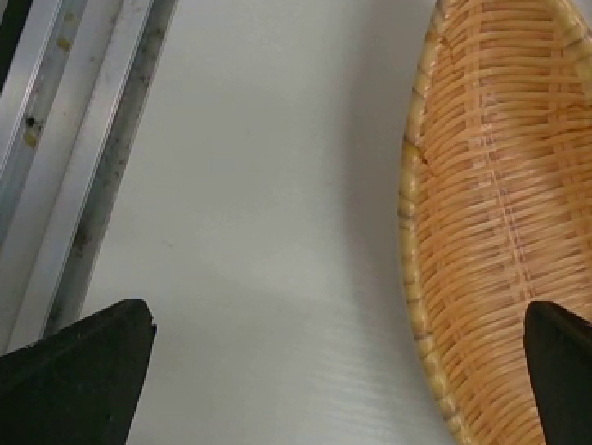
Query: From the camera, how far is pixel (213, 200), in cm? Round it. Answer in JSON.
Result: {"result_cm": 23}
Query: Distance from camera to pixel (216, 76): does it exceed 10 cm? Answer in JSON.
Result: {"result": true}
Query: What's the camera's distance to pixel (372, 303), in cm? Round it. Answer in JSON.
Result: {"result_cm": 23}
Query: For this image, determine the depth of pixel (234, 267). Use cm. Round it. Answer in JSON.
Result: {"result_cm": 23}
